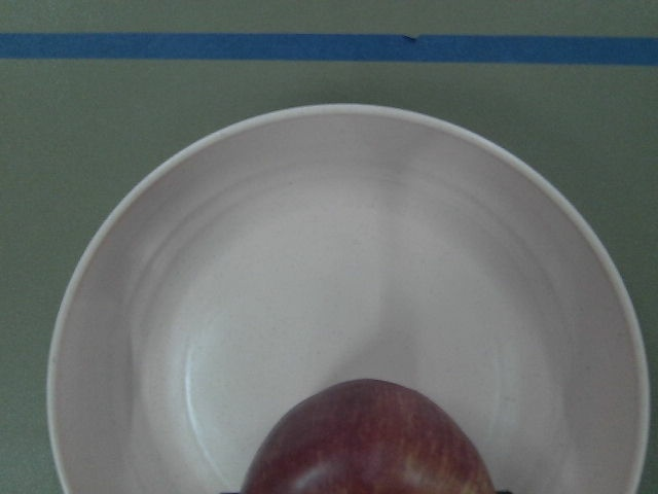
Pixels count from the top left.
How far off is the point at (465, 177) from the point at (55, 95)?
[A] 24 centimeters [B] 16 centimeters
[B] 16 centimeters
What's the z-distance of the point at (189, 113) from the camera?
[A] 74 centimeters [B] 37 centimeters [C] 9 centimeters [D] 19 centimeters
[D] 19 centimeters
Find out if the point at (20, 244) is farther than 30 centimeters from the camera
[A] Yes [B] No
[B] No
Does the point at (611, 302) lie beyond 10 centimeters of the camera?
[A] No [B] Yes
[B] Yes
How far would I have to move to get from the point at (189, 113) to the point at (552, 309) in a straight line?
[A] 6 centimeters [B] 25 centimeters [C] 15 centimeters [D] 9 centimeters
[C] 15 centimeters
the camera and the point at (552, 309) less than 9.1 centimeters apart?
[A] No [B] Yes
[A] No
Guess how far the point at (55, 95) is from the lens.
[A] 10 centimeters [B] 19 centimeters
[B] 19 centimeters
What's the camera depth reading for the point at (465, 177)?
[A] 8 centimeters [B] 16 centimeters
[B] 16 centimeters
